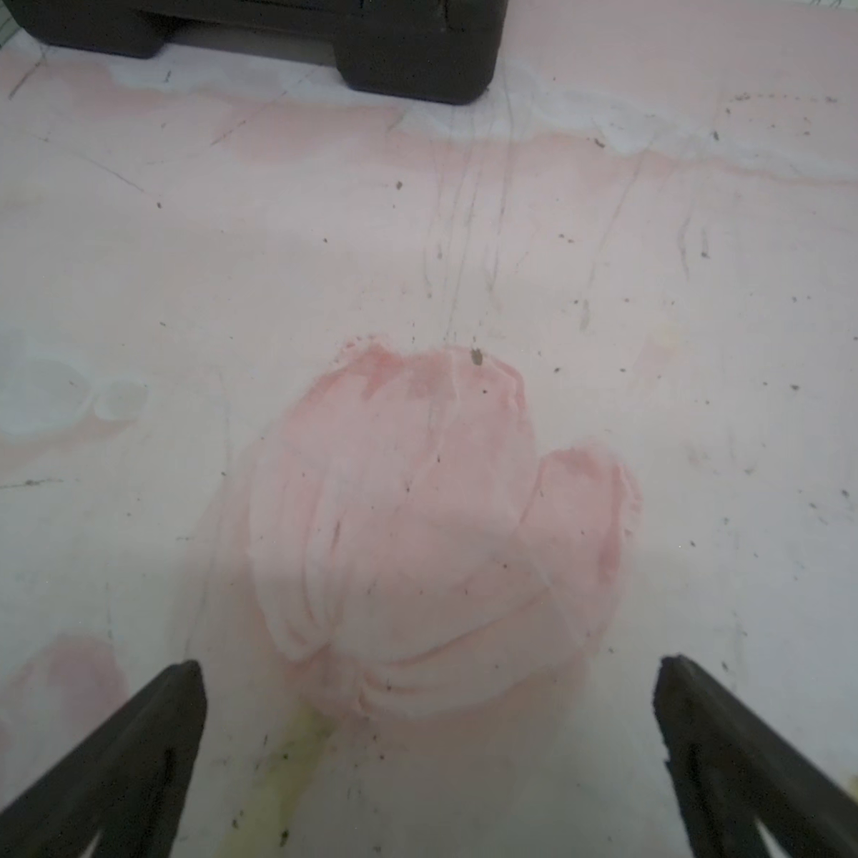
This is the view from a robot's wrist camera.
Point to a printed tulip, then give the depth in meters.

421,535, 0.137 m

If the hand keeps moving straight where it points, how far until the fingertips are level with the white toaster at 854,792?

No white toaster in this image

